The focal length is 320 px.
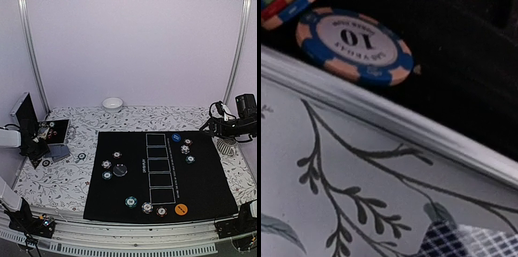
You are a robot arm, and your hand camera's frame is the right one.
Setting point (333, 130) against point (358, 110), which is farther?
point (333, 130)

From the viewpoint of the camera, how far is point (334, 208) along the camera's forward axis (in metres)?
0.11

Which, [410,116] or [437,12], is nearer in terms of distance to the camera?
[410,116]

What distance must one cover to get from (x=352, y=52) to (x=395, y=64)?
14 millimetres

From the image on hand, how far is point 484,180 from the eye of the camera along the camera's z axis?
0.408 feet

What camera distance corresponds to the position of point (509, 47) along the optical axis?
0.11m

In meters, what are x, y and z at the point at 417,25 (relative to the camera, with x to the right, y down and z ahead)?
(0.010, -0.038, 0.112)

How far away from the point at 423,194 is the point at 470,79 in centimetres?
4.9

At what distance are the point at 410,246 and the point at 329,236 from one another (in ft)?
0.10

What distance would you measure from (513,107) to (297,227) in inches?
3.84

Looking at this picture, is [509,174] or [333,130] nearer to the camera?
[509,174]

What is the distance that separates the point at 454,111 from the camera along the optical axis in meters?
0.12

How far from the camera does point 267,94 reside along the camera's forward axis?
4.34 inches

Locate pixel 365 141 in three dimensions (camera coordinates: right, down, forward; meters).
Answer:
(-0.009, 0.005, 0.116)

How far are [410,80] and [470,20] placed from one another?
0.03 meters

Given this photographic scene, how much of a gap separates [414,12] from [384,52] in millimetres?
22

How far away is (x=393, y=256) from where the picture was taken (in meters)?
0.11

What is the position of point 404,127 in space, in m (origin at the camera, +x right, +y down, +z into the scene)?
(0.004, 0.000, 0.089)

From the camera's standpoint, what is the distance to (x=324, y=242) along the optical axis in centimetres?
10.8

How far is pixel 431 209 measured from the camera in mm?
118

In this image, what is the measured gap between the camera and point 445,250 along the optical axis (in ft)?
0.30
